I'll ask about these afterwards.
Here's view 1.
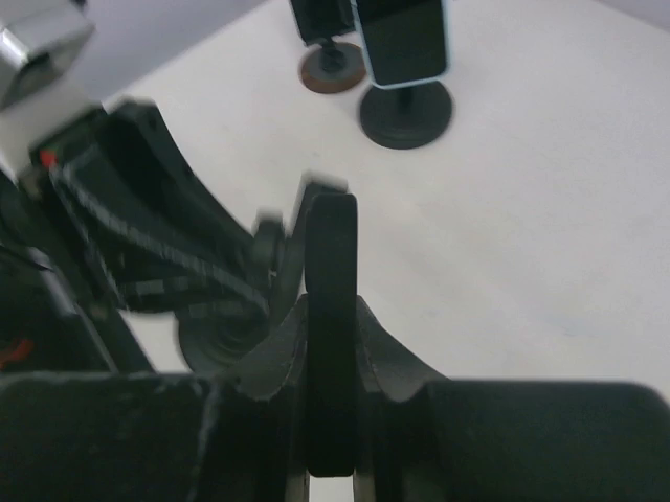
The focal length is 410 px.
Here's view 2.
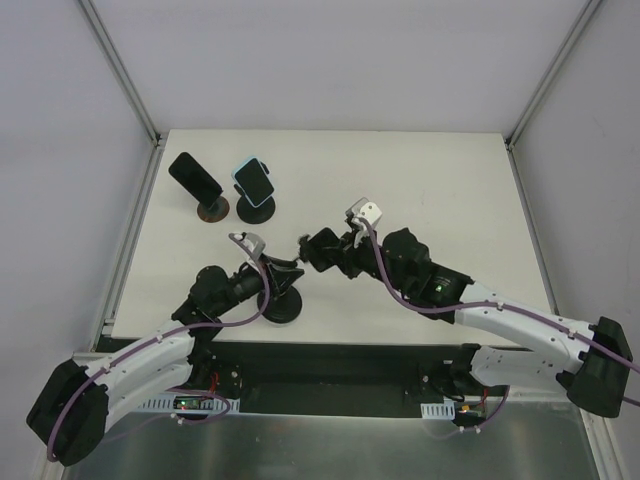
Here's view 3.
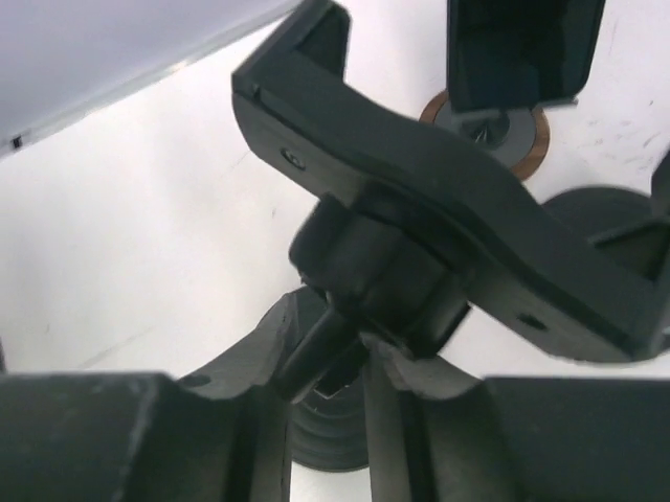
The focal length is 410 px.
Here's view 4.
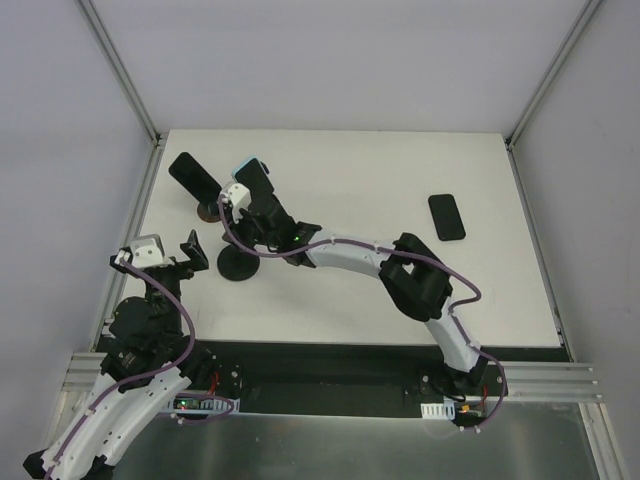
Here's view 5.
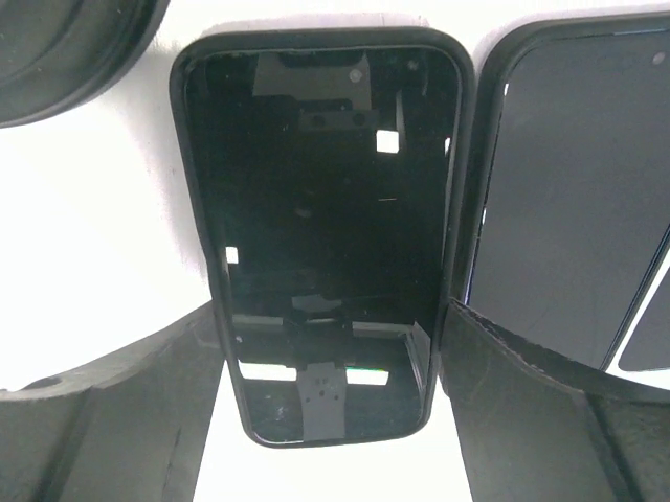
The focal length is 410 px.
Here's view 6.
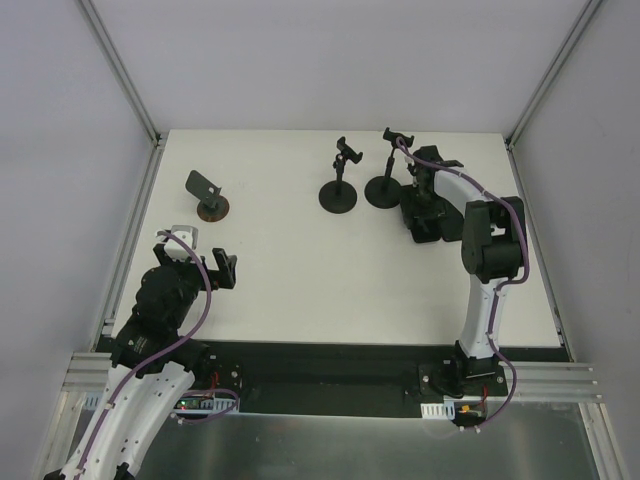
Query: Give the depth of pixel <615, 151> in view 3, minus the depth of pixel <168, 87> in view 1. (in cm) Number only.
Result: -28.1
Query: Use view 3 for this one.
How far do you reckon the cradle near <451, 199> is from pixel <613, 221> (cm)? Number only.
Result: 23.7
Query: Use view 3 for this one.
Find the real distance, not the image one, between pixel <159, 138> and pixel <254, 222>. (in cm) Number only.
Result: 11.7
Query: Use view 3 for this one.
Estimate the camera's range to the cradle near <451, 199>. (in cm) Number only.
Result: 6.9
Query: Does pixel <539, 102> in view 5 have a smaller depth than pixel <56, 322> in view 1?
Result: Yes.
